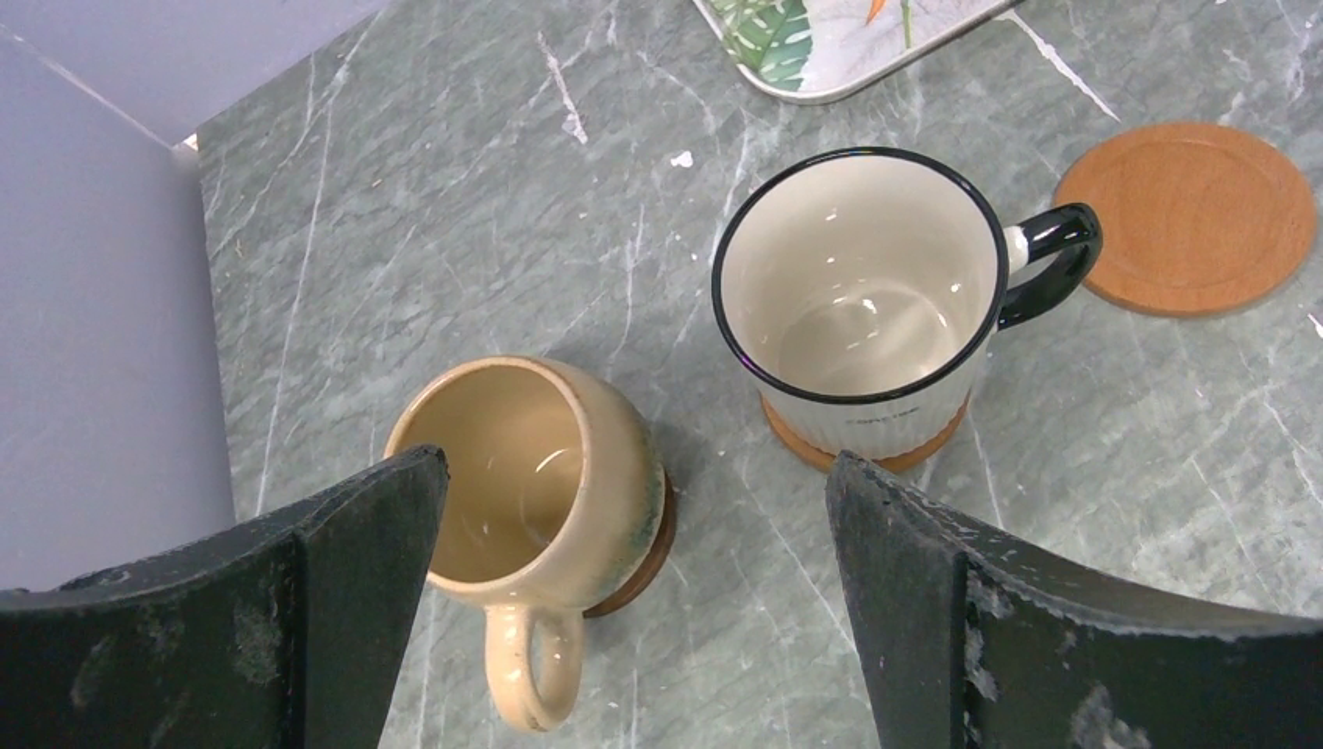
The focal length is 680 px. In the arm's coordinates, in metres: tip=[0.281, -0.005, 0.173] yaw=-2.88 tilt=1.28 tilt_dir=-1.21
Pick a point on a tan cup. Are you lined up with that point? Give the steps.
Tan cup: pixel (557, 479)
Spot straight below the gripper: (764, 550)
Error right in the picture ~ -0.095 m
Error up in the picture ~ 0.035 m
Picture right, in the arm's axes = (cos(yaw), sin(yaw)) = (cos(-2.88), sin(-2.88)) = (-0.966, -0.259)
Picture up, in the arm's axes = (-sin(yaw), cos(yaw)) = (0.259, -0.966)
Move = error right * picture right + error up * picture up = -0.095 * (-0.966, -0.259) + 0.035 * (0.259, -0.966) = (0.101, -0.009) m
Goal = tip + move = (0.281, -0.005) + (0.101, -0.009) = (0.382, -0.014) m
Distance to move = sqrt(0.101**2 + (-0.009)**2) = 0.101 m
Lined up (within 0.02 m)? 0.101 >= 0.02, so no
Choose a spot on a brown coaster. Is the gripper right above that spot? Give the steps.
Brown coaster: pixel (1197, 194)
Spot straight below the gripper: (764, 550)
Error right in the picture ~ 0.190 m
Error up in the picture ~ 0.138 m
Picture right, in the arm's axes = (cos(yaw), sin(yaw)) = (cos(-2.88), sin(-2.88)) = (-0.966, -0.259)
Picture up, in the arm's axes = (-sin(yaw), cos(yaw)) = (0.259, -0.966)
Move = error right * picture right + error up * picture up = 0.190 * (-0.966, -0.259) + 0.138 * (0.259, -0.966) = (-0.148, -0.183) m
Goal = tip + move = (0.281, -0.005) + (-0.148, -0.183) = (0.133, -0.188) m
Distance to move = sqrt((-0.148)**2 + (-0.183)**2) = 0.235 m
Lined up (within 0.02 m)? 0.235 >= 0.02, so no
